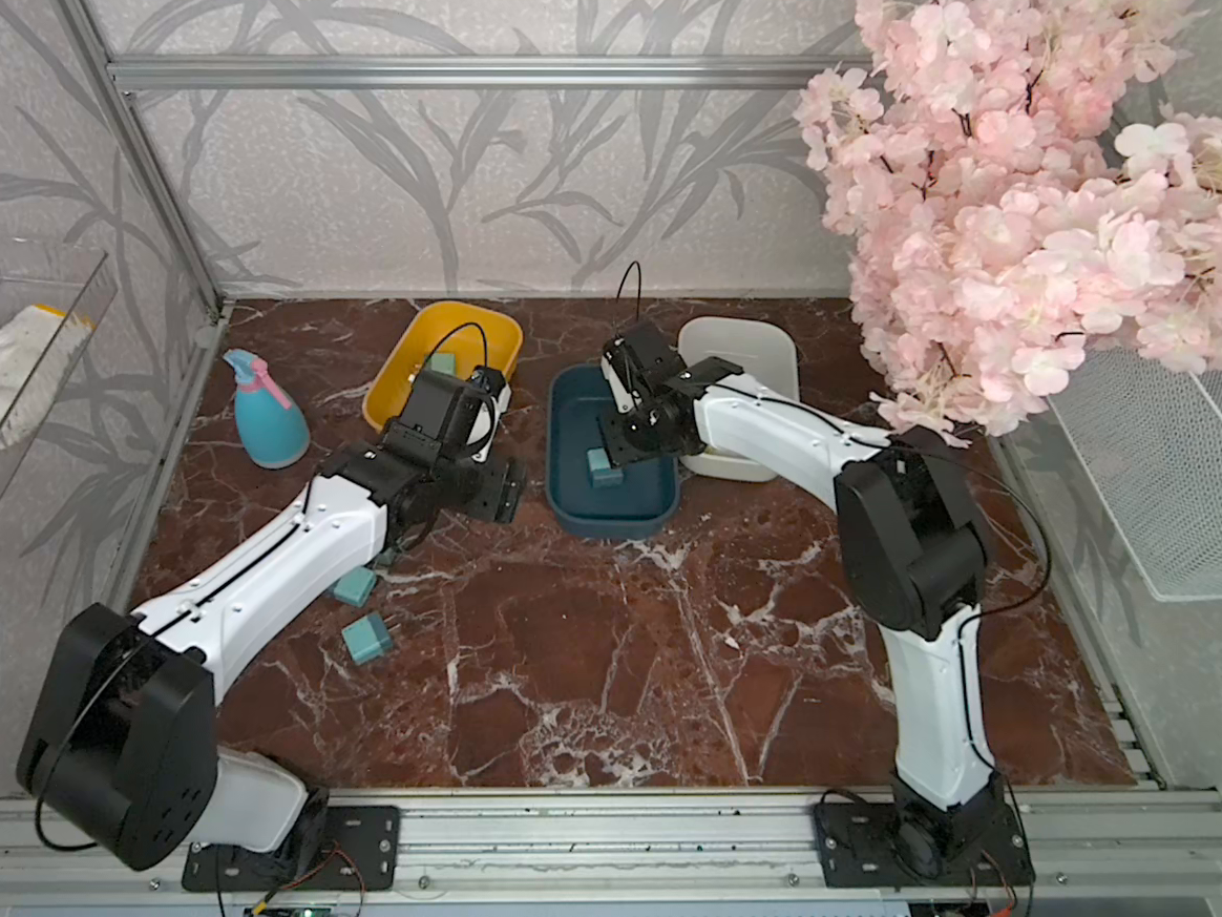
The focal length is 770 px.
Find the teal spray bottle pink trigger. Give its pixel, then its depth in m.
(275, 436), 1.006 m
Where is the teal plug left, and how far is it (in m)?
(357, 586), 0.904 m
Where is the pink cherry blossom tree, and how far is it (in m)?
(1001, 204), 0.541 m
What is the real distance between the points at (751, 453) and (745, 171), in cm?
57.1
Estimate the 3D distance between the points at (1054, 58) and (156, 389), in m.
1.146
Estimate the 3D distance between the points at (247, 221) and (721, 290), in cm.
75.1
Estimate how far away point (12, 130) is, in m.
0.825
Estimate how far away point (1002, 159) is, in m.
0.641
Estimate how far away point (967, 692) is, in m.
0.604
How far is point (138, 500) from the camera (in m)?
1.058
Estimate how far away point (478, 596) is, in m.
0.926
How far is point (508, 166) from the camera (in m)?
1.098
